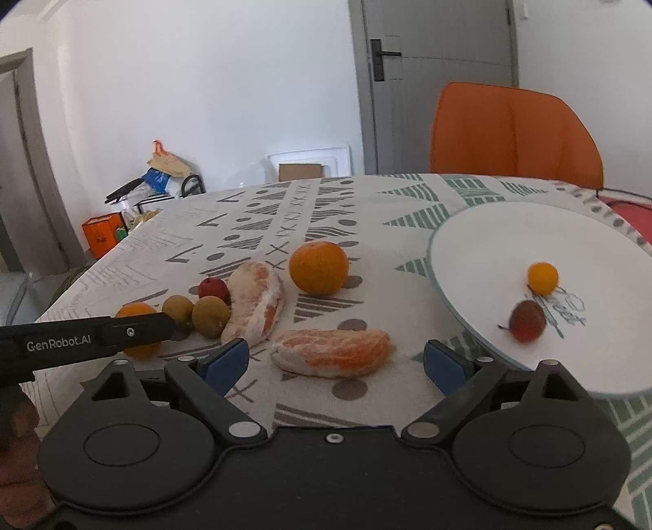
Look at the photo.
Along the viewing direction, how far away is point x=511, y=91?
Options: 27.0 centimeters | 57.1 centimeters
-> 57.1 centimeters
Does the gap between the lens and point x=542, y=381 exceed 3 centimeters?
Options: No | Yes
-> Yes
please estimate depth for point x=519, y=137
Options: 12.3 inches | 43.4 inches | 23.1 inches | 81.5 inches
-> 23.1 inches
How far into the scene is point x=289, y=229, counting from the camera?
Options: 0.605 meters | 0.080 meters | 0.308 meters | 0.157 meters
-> 0.308 meters
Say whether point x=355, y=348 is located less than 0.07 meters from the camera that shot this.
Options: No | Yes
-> No
